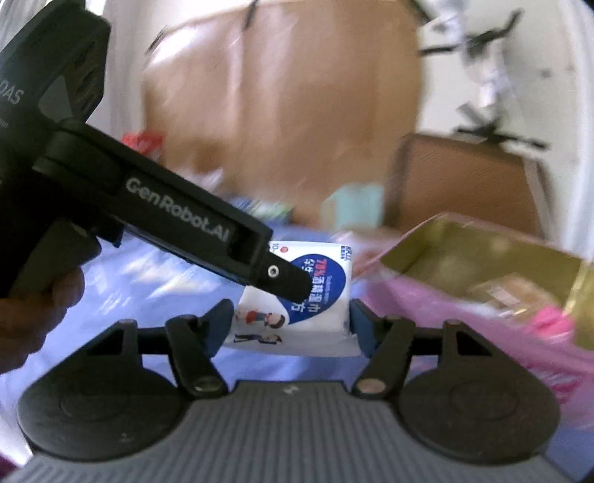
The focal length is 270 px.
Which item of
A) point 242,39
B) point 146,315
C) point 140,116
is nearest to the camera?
point 146,315

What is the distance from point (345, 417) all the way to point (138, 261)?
379mm

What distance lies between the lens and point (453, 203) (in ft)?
1.525

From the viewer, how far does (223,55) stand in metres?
0.584

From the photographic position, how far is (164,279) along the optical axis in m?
0.312

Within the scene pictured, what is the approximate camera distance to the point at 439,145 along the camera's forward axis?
0.460 metres

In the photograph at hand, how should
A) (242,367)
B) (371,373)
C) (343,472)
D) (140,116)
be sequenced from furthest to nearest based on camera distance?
(140,116) → (242,367) → (371,373) → (343,472)

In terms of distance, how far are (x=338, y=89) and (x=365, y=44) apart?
12.4cm

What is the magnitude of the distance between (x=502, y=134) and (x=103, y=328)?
2.327 feet

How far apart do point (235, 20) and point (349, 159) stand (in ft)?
1.577

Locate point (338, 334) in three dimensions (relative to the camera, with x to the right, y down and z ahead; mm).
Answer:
(22, 43, 119)

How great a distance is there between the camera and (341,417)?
0.152 ft

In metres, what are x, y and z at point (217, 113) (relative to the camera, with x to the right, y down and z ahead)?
(-0.185, -0.323, 0.641)

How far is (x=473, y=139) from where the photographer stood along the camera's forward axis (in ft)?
1.450

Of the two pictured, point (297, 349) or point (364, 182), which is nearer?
point (297, 349)

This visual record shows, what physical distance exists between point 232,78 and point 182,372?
69.7 cm

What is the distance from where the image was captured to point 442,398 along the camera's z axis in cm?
4.6

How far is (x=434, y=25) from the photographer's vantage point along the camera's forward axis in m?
0.397

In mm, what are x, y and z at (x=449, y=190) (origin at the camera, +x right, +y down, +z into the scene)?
(308, -95, 464)

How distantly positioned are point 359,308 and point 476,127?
0.537 m

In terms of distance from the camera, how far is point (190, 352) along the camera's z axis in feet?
0.232

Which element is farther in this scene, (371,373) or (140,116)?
(140,116)

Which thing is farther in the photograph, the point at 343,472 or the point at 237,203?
the point at 237,203
